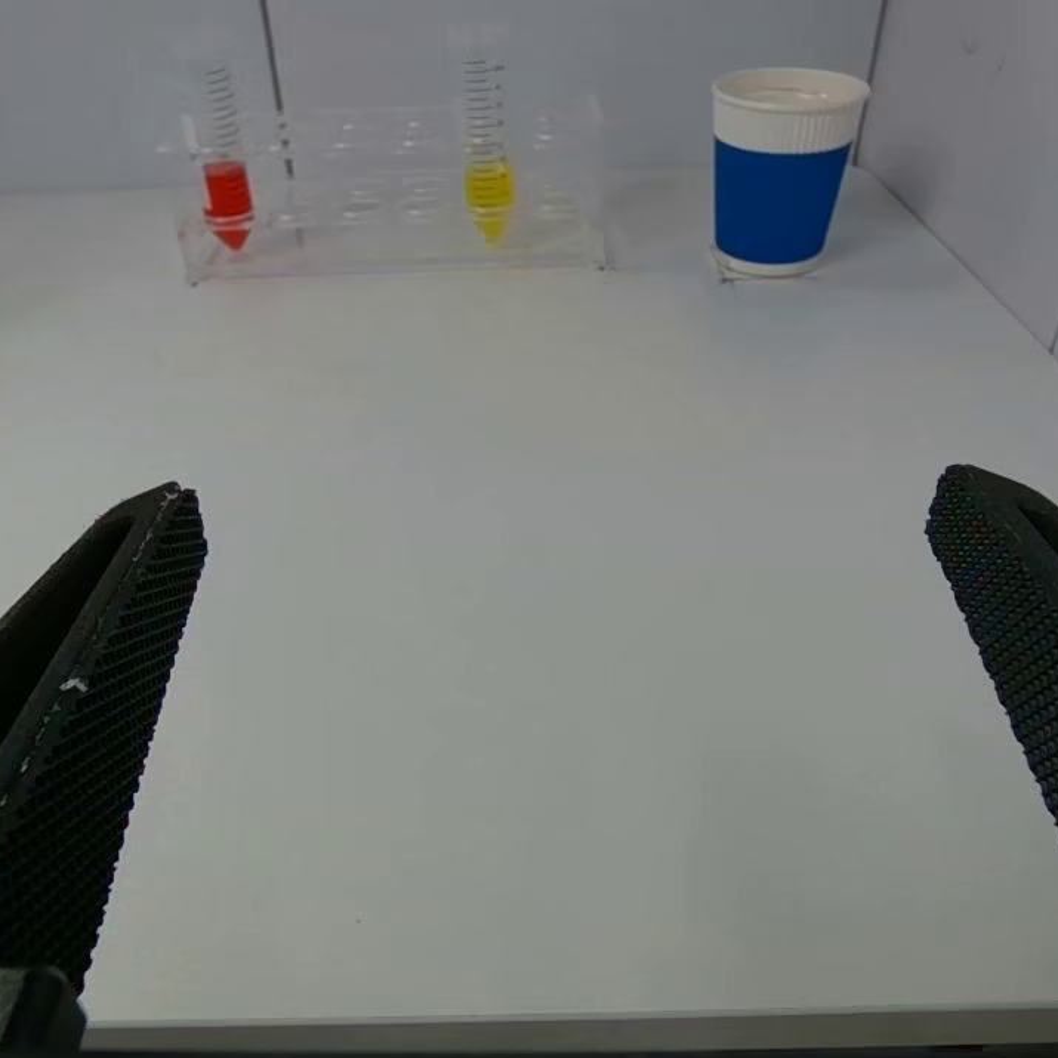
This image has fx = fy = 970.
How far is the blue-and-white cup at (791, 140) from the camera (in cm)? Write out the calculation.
True size ≈ 11.0 cm
Edge pixels: (791, 68), (791, 274)
Size in the image = 274 - 68 = 206 px
Depth = focal length * true size / size in the image = 970 * 11.0 / 206 = 51.8 cm
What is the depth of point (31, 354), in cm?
48.1
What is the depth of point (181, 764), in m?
0.275
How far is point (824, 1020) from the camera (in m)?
0.211
